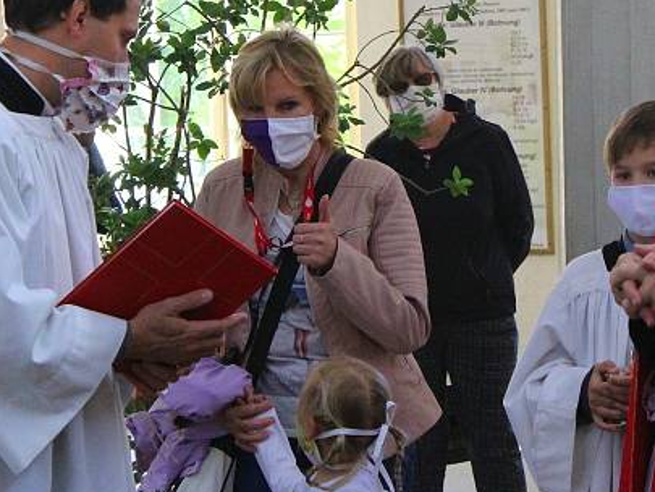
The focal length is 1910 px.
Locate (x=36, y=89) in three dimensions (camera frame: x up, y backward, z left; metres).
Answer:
(0.26, -3.21, 0.49)

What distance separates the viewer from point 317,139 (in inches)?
166

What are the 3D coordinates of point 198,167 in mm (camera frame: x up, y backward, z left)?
(530, -12908, 874)

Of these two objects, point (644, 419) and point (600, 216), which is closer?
point (644, 419)

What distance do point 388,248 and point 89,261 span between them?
3.70 ft

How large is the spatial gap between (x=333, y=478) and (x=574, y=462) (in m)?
0.59

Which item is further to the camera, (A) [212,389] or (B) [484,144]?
(B) [484,144]

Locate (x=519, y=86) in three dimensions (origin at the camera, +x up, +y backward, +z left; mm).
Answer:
(865, -10342, -1045)

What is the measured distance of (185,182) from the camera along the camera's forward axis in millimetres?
5693

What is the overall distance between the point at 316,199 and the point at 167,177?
1.12 meters

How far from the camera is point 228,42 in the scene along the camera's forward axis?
205 inches

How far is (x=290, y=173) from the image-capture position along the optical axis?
4.26 metres

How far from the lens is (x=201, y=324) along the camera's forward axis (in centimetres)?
312

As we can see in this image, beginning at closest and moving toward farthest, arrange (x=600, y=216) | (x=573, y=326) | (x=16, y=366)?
1. (x=16, y=366)
2. (x=573, y=326)
3. (x=600, y=216)

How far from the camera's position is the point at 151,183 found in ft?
17.2

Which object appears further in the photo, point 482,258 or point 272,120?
point 482,258

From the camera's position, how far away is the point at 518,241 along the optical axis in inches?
264

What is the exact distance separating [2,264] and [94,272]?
0.15 m

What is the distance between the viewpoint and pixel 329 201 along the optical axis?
4234mm

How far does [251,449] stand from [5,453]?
1.09m

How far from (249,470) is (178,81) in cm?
743

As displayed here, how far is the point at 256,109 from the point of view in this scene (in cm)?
416

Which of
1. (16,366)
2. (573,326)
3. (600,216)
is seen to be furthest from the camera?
(600,216)
